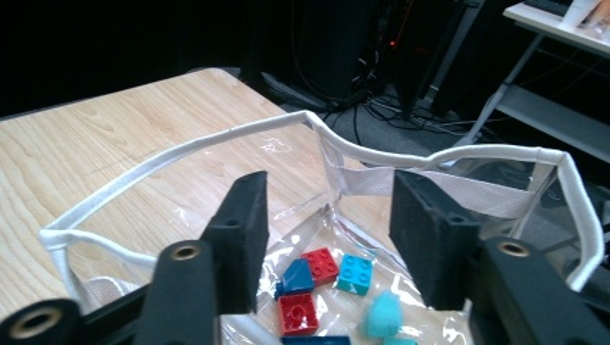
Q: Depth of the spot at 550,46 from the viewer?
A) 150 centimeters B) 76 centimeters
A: A
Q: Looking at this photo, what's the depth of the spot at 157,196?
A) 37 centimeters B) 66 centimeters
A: A
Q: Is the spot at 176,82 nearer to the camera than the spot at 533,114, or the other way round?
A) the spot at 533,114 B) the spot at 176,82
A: B
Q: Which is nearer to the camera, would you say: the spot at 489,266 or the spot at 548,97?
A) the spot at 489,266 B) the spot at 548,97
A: A
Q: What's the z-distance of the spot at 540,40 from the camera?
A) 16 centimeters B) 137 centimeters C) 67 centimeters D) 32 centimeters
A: B
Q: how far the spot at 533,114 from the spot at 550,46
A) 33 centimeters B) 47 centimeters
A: A
